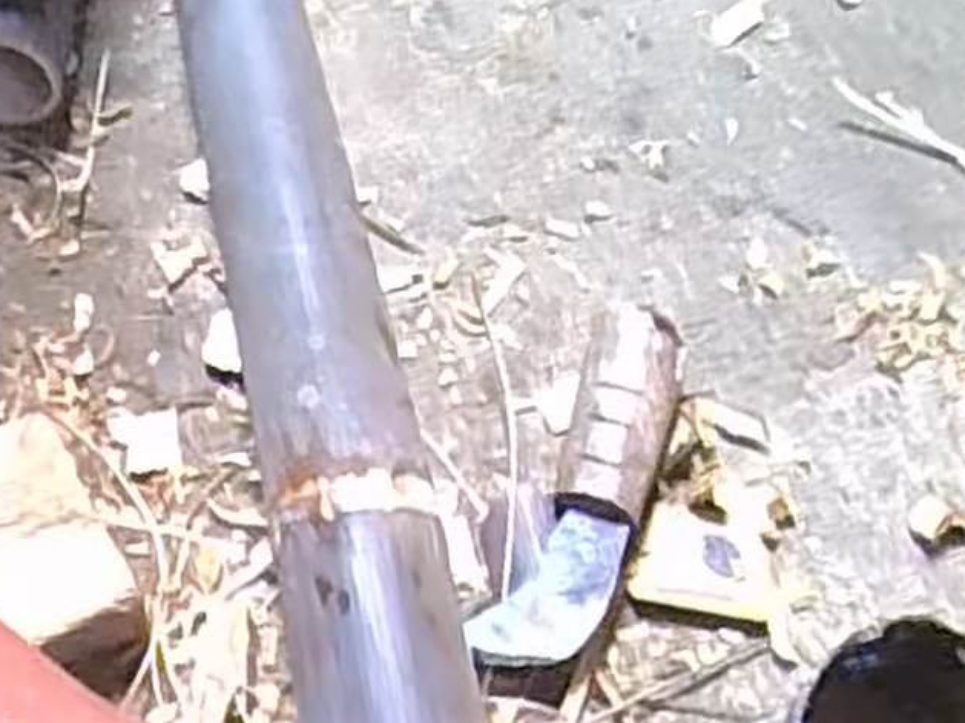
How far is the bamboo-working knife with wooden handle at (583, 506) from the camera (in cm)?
56.7
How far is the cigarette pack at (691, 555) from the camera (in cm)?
56.1
